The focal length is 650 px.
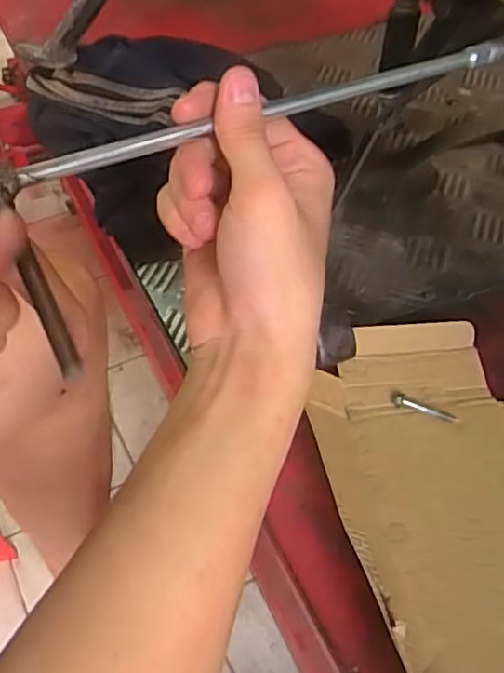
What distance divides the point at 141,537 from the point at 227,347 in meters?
0.082

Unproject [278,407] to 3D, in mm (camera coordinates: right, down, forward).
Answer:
(10, 28, 256)

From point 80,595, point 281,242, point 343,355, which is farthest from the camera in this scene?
point 343,355

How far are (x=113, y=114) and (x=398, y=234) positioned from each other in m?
0.274

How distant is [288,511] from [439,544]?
0.089 metres

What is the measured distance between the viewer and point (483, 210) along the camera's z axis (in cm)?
57.2

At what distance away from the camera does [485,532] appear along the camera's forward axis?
15.51 inches

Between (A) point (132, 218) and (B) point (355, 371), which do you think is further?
(A) point (132, 218)

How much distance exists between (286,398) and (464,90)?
55.8 cm

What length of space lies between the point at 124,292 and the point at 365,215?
550 millimetres

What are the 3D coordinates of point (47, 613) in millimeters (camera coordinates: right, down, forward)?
(-72, 98, 225)

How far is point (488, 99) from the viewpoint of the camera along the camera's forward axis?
0.685 metres

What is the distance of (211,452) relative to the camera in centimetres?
24.8

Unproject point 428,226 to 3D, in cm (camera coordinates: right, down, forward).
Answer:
(15.0, -9.4, 56.1)

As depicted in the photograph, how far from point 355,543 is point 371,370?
0.135 metres

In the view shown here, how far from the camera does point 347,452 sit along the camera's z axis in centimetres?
40.5

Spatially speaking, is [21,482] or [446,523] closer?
[446,523]

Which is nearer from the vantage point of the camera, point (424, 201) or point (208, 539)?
point (208, 539)

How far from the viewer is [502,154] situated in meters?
0.626

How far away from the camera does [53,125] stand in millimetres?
573

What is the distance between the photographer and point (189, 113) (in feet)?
0.864

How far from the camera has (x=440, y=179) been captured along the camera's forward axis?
0.596m

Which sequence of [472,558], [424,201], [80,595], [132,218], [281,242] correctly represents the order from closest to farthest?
[80,595], [281,242], [472,558], [132,218], [424,201]
